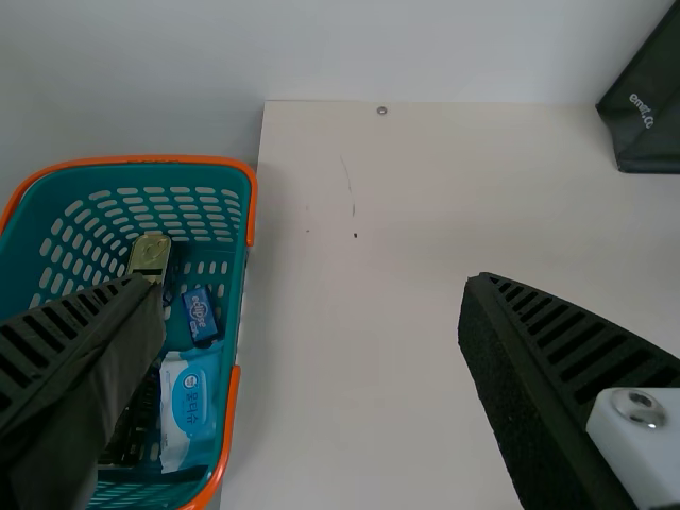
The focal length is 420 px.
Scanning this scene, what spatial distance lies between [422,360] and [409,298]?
0.228 feet

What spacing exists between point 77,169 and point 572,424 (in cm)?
55.9

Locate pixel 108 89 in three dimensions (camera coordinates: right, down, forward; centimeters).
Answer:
(-32.3, -22.2, 57.4)

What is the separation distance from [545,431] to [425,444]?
14.41 inches

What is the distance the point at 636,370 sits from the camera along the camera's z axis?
0.074 meters

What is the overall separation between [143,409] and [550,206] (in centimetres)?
56.2

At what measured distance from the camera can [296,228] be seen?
50.2cm

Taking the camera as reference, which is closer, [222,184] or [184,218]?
[222,184]

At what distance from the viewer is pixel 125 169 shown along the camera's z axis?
0.502 meters

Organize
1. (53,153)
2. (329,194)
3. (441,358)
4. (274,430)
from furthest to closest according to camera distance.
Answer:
(53,153), (329,194), (441,358), (274,430)

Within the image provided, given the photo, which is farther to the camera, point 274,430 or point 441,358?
point 441,358

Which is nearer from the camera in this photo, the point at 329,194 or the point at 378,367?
the point at 378,367

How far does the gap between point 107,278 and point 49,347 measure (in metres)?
0.562

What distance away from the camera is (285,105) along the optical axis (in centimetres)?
59.0

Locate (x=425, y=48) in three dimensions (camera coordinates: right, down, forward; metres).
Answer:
(0.108, -0.253, 0.521)

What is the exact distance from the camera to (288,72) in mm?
554

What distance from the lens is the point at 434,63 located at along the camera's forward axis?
541 millimetres

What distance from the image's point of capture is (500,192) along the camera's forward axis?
0.526 meters

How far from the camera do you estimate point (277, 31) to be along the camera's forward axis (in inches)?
19.72

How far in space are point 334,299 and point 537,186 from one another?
30.2 centimetres

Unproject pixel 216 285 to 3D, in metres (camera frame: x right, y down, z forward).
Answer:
(-0.184, 0.055, 0.618)

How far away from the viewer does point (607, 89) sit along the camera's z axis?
57.6 centimetres

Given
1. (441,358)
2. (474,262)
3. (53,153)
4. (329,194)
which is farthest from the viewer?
(53,153)
